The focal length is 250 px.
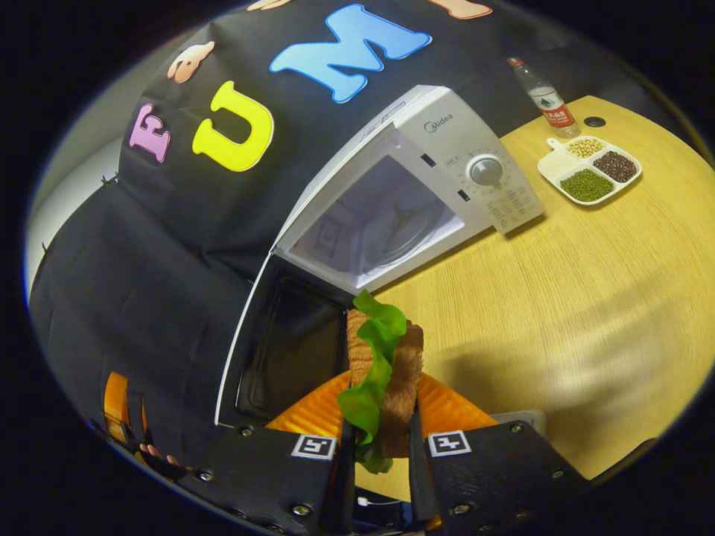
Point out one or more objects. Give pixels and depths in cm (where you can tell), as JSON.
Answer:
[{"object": "plastic bottle", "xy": [544, 92]}, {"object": "small white tray", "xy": [524, 418]}, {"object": "sandwich", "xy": [382, 373], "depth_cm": 10.2}, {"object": "white microwave", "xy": [420, 193]}, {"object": "wooden tabletop", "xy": [584, 298], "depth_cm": 17.7}]

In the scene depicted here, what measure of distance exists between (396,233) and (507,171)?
0.870 ft

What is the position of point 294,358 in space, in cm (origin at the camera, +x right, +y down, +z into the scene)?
(-9.7, 15.3, 32.8)

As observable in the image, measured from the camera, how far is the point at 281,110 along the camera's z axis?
19.89 inches

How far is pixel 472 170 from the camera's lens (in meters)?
0.233

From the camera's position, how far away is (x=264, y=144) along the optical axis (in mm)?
591

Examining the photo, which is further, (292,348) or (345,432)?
(292,348)

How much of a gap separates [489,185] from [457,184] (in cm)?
4.1

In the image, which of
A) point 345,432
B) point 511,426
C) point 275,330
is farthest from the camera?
point 275,330

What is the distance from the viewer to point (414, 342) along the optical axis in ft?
0.392

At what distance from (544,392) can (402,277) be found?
13.61 inches

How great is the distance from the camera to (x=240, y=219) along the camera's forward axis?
2.627 feet

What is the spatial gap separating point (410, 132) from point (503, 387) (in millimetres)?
340

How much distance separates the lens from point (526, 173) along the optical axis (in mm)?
329

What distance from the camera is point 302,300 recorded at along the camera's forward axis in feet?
1.300

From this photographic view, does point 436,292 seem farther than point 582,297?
Yes

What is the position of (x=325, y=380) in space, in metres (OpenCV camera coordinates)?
(-0.054, 0.201, 0.341)

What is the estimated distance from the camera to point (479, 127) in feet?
0.621
